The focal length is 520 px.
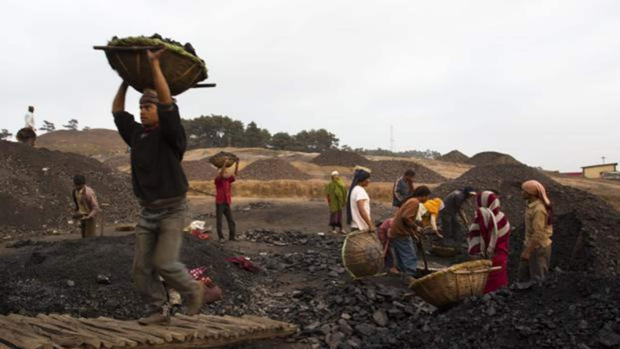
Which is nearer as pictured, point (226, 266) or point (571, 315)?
point (571, 315)

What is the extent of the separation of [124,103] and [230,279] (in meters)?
4.39

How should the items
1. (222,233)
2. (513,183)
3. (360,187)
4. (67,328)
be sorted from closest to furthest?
(67,328)
(360,187)
(222,233)
(513,183)

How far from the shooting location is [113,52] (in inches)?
161

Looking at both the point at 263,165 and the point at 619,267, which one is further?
the point at 263,165

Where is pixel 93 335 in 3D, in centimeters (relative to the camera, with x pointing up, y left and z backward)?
(-123, 166, -394)

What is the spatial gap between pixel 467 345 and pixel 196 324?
8.23 ft

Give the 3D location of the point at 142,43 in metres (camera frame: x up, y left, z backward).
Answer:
(1.03, 1.31, -4.05)

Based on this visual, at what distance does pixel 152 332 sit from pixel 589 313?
3.86 m

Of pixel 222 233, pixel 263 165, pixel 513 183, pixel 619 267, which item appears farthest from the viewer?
pixel 263 165

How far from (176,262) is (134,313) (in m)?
2.69

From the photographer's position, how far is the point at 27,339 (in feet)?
11.7

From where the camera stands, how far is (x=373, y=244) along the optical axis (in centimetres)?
805

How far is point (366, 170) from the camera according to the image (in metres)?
8.59

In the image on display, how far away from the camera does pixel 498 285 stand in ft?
22.1

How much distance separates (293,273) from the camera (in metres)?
9.76

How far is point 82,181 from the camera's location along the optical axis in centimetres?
984

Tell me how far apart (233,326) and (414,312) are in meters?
2.80

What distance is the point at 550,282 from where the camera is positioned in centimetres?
550

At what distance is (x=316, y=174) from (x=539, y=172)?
58.1 ft

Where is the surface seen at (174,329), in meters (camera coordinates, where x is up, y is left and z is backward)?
(-1.32, 1.16, -4.42)

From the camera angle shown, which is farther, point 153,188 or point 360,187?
point 360,187

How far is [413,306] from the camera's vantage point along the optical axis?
7.00 meters
